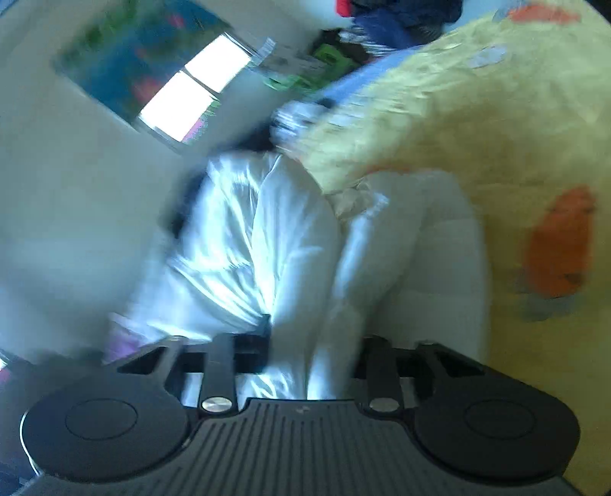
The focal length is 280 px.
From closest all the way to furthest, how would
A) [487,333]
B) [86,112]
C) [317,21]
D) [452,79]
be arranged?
1. [487,333]
2. [452,79]
3. [86,112]
4. [317,21]

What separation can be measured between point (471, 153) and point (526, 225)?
0.090 metres

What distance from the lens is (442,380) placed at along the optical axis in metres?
0.063

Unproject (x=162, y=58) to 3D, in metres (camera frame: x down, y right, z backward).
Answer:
(-1.657, -1.157, -1.733)

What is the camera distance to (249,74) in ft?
6.773

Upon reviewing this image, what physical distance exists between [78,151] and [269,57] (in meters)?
1.688

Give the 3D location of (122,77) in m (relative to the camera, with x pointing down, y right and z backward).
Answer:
(-1.464, -1.455, -1.637)

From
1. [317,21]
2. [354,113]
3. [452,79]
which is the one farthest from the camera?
[317,21]

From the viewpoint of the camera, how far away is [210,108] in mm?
2044

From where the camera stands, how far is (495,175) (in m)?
0.160

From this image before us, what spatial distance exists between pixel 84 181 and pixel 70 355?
1.457 m

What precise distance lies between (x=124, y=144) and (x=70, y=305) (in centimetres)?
142.4

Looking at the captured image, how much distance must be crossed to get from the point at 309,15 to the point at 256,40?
1.825ft

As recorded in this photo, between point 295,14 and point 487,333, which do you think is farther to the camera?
point 295,14

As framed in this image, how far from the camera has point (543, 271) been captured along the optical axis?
0.350 ft

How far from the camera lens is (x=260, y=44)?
203.8 cm

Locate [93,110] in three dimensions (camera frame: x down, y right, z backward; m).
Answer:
(-1.179, -1.673, -1.607)

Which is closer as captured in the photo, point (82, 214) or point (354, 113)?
point (354, 113)

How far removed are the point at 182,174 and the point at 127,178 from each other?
0.464 meters

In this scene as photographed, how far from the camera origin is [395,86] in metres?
0.369

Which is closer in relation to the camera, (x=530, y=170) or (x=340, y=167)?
(x=530, y=170)

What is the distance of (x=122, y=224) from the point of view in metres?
1.941

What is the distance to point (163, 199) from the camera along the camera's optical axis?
6.739 feet
